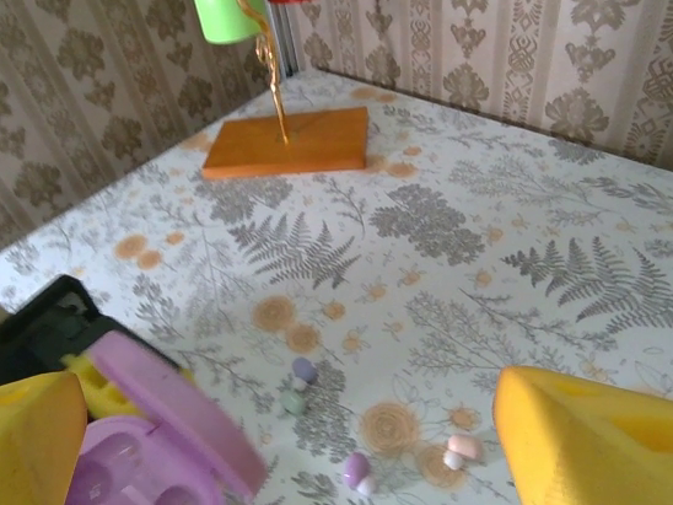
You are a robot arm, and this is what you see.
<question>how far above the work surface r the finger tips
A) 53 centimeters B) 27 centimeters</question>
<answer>B) 27 centimeters</answer>
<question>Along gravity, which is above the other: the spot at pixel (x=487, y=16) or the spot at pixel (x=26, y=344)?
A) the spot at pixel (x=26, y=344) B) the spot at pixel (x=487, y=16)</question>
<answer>A) the spot at pixel (x=26, y=344)</answer>
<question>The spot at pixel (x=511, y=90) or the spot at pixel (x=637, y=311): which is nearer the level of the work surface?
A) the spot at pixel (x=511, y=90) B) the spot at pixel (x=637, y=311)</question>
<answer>B) the spot at pixel (x=637, y=311)</answer>
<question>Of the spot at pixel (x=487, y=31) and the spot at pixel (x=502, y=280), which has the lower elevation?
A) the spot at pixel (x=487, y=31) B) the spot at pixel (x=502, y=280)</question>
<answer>B) the spot at pixel (x=502, y=280)</answer>
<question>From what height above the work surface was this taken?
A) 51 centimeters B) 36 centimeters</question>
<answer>B) 36 centimeters</answer>
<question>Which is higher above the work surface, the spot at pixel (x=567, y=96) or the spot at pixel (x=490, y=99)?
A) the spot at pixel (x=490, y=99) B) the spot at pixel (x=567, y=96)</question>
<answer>B) the spot at pixel (x=567, y=96)</answer>
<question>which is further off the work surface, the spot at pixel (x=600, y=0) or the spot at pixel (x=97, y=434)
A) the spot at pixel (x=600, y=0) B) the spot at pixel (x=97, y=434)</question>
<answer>B) the spot at pixel (x=97, y=434)</answer>
